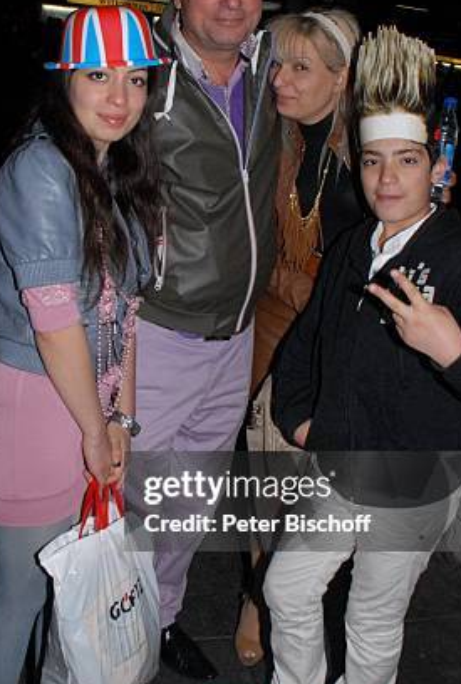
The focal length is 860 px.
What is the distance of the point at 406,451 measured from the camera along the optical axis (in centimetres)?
208

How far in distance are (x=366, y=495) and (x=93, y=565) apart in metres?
0.69

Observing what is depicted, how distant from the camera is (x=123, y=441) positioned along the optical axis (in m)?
2.20

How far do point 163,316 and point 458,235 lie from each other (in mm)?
874

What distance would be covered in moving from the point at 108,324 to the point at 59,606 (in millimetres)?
661

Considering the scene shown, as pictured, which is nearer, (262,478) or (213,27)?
(213,27)

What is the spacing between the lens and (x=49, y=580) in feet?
7.33

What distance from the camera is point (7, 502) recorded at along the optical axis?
1979 millimetres

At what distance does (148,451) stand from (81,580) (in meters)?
0.67

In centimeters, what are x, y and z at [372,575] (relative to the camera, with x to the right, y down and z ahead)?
(36, 59, 219)

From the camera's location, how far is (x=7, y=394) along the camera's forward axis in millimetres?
1926

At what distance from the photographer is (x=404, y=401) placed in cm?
205

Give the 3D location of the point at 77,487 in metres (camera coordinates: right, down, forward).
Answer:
(-0.37, 0.35, 2.06)

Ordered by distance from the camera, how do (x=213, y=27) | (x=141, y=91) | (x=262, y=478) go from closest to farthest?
(x=141, y=91)
(x=213, y=27)
(x=262, y=478)

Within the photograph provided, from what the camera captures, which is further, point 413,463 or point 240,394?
point 240,394

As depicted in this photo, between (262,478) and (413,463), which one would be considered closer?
(413,463)

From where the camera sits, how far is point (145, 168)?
211 cm

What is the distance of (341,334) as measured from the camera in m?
2.17

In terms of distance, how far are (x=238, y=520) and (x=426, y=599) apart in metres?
0.78

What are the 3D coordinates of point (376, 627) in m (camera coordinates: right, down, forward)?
(0.37, 0.73, 2.23)

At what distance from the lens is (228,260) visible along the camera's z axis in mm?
2444

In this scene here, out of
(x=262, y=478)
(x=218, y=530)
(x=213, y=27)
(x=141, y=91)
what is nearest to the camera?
(x=141, y=91)

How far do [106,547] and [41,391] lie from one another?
0.43 metres
